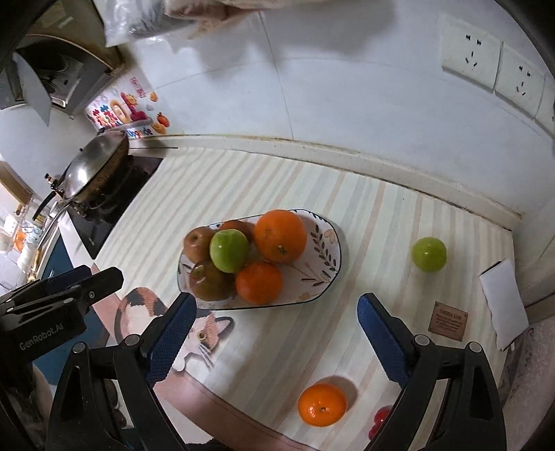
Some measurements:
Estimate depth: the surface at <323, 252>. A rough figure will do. Roughly 33 cm from the viewpoint.
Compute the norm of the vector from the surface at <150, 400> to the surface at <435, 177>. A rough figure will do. Just about 46 cm.
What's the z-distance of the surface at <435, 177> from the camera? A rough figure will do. Around 32 cm.
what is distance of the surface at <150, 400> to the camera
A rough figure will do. Estimated at 4 cm.
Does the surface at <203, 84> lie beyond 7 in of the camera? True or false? true
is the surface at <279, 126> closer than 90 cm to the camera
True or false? true
